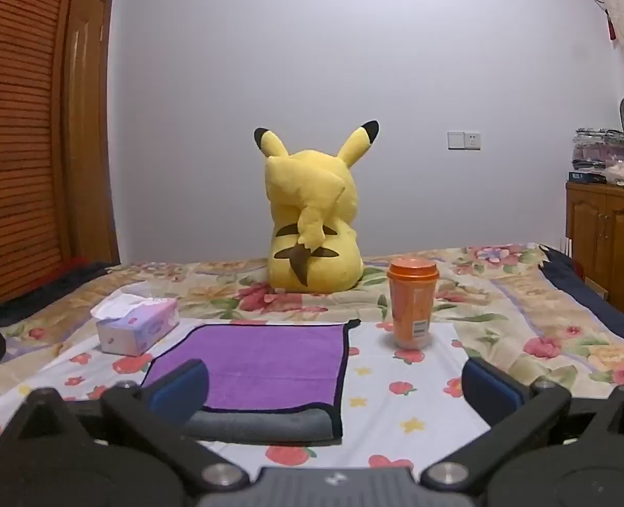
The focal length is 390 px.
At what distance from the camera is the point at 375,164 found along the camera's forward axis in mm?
1843

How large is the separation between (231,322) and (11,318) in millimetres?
554

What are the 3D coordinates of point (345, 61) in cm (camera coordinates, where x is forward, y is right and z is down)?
(175.6, 15.4, -96.8)

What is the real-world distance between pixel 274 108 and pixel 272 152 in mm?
934

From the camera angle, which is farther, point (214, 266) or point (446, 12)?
point (446, 12)

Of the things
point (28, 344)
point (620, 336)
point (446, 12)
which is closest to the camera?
point (620, 336)

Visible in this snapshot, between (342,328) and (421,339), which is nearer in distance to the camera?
(421,339)

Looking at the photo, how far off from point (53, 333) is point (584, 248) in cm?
210.4

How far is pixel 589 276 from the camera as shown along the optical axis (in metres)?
1.499

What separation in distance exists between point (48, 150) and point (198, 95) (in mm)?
1080

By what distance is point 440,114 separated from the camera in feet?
5.723

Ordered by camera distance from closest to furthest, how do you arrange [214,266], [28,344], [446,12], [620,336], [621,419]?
1. [621,419]
2. [620,336]
3. [28,344]
4. [214,266]
5. [446,12]

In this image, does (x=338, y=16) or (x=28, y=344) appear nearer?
(x=28, y=344)

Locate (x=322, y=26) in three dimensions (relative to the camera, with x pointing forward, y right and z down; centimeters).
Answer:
(172.7, 3.3, -117.0)

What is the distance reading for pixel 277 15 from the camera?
1.742 m

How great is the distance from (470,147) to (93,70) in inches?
83.38

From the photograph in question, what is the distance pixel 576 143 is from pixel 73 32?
225.5cm

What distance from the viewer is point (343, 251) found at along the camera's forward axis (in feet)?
3.076

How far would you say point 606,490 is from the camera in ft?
0.123

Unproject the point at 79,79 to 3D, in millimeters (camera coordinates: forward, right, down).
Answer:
(1662, -1285, -963)

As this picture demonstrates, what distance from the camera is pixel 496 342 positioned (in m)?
0.586

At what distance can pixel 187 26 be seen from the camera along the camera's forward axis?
1.809 m

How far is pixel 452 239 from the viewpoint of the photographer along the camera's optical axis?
1862mm
